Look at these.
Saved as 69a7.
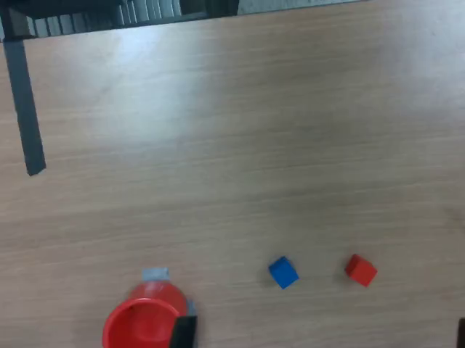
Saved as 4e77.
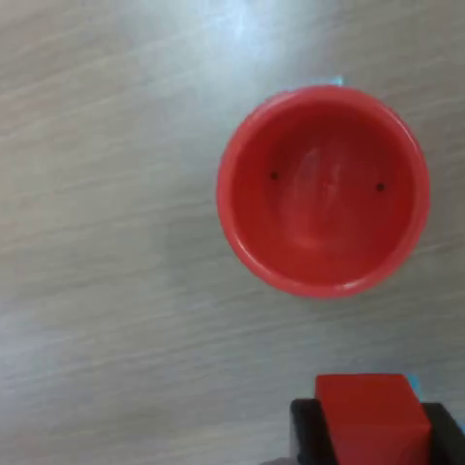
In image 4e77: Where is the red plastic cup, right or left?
right

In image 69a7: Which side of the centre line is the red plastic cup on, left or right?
left

